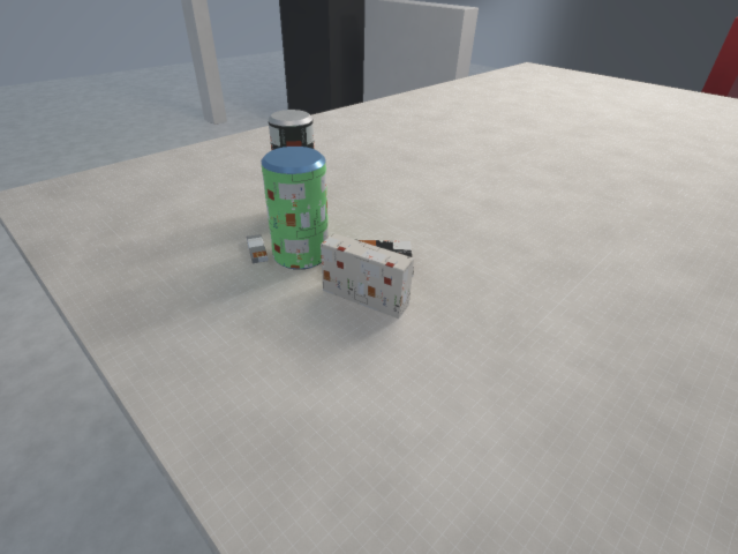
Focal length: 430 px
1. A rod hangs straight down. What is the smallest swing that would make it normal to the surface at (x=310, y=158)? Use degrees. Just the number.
2
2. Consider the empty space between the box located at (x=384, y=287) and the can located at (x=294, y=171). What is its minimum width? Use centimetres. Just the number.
3.0
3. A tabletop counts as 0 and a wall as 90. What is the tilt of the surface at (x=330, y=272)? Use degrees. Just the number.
90
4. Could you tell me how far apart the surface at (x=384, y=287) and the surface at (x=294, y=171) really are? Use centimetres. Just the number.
14.3
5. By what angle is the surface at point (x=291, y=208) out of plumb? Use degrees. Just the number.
0
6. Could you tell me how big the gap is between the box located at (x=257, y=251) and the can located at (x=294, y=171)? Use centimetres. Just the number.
0.6
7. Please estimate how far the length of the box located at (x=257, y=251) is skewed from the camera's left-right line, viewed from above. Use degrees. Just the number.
71
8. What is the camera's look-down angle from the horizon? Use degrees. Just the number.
37
